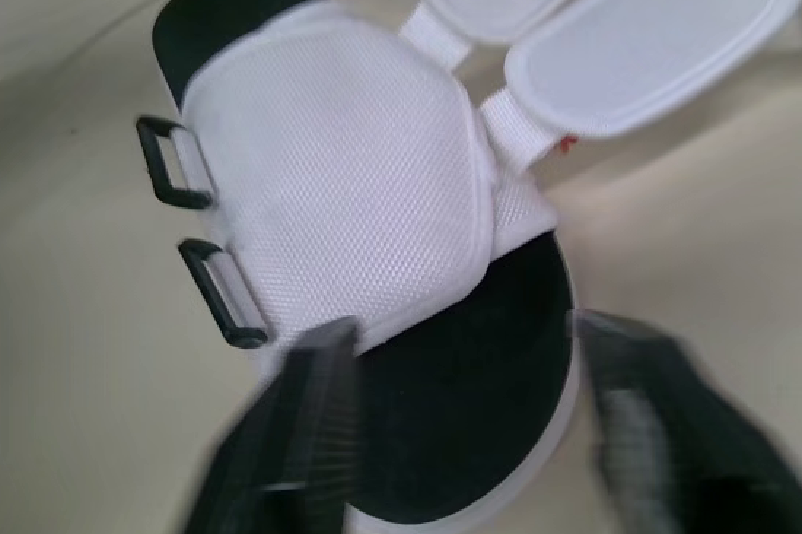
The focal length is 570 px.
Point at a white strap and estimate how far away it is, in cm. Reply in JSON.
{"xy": [426, 31], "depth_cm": 16.8}
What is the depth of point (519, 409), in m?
0.14
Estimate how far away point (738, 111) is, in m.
0.21
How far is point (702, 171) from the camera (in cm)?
20.0
